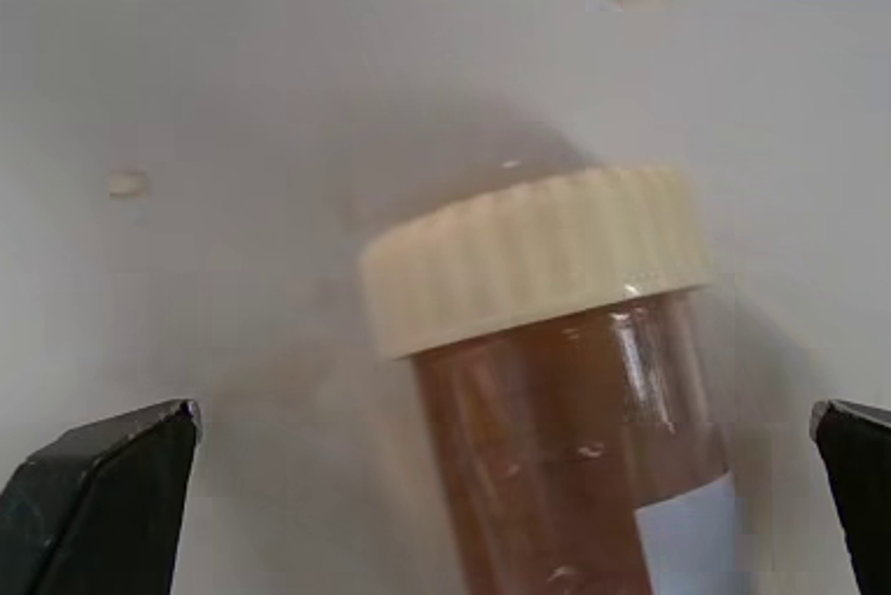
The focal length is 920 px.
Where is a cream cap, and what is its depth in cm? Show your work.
Position in the image: (558, 246)
Endpoints: (364, 293), (693, 214)
Size in pixels = √((693 − 364)² + (293 − 214)²) = 338 px
Physical size ≈ 3.4 cm
Depth = focal length × physical size / size in pixels = 920 × 3.4 / 338 = 9.3 cm
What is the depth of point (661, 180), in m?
0.092
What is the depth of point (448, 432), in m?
0.090
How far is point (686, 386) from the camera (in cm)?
8.9
